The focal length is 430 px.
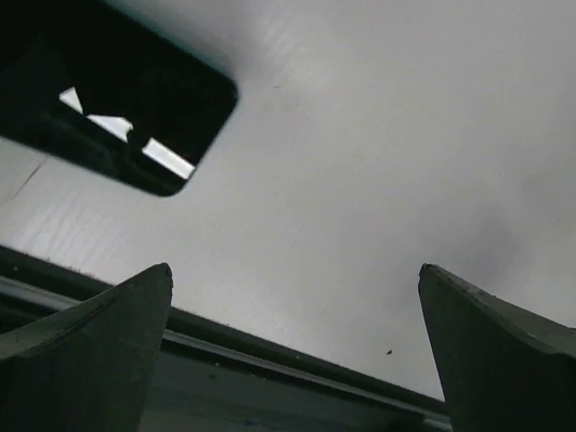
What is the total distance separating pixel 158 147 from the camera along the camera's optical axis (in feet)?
0.674

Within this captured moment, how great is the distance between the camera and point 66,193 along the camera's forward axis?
21.0 centimetres

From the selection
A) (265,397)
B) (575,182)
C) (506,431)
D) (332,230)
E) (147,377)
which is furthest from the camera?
(265,397)

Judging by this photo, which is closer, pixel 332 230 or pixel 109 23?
pixel 109 23

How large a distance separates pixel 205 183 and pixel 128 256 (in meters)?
0.063

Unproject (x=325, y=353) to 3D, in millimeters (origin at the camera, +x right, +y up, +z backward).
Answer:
(33, -123, -376)

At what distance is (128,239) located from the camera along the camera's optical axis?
237 millimetres

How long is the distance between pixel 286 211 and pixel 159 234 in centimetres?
7.5

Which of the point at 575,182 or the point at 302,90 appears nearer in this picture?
the point at 302,90

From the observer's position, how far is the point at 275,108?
0.215 m

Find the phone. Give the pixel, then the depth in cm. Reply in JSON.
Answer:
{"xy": [91, 102], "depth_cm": 18.4}

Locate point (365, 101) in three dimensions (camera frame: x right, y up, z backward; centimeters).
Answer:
(4.2, 6.1, -22.7)

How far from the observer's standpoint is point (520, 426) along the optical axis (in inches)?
3.06

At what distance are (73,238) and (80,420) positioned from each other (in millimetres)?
160

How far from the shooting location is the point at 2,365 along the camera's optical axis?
0.215 ft

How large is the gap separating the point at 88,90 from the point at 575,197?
0.365 meters

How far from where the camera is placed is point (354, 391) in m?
0.440

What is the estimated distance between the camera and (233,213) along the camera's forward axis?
248 mm
